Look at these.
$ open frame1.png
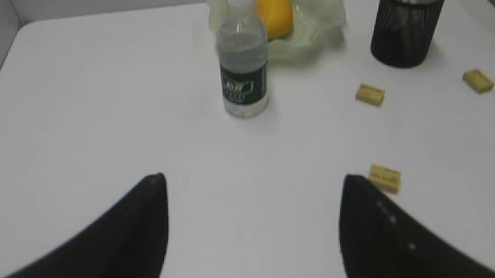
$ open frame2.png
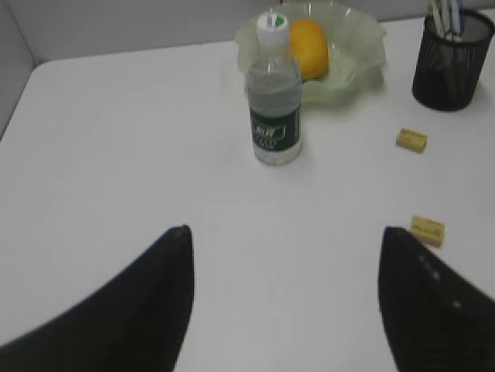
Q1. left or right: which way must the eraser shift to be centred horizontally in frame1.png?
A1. left

